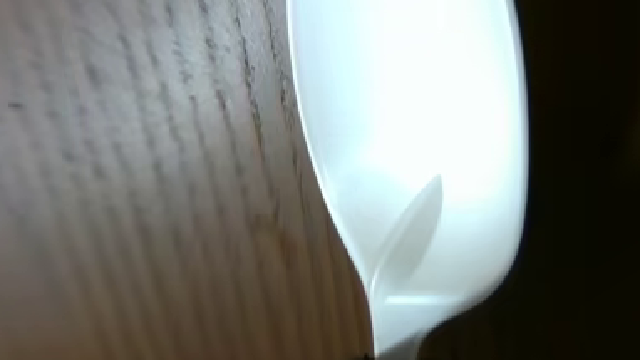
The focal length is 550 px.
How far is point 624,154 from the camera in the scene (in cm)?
7.9

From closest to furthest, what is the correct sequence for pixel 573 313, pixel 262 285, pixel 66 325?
pixel 573 313
pixel 262 285
pixel 66 325

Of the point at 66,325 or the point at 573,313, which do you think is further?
the point at 66,325

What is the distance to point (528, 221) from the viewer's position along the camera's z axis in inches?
3.50

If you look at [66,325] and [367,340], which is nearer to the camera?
[367,340]

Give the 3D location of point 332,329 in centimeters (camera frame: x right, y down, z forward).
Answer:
(0.3, 3.1, 11.4)

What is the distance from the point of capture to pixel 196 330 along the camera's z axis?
5.00 inches

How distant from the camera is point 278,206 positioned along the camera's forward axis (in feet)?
0.343

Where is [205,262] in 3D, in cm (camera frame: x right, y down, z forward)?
(-2.3, 1.7, 11.7)

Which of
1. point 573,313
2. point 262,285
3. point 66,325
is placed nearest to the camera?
point 573,313

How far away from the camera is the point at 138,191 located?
4.49 inches

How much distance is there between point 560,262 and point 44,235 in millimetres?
110

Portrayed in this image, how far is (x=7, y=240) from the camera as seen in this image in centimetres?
13.3

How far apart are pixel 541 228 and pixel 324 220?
3.9 centimetres

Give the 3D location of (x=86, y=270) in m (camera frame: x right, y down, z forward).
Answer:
(-0.052, 0.021, 0.130)

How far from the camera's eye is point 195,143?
0.104 meters

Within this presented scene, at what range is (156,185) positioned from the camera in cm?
11.2

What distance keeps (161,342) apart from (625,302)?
0.335 feet

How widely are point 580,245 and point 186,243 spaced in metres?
0.077

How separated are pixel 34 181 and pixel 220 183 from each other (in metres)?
0.044

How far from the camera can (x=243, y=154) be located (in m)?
0.102

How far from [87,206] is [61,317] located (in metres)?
0.037
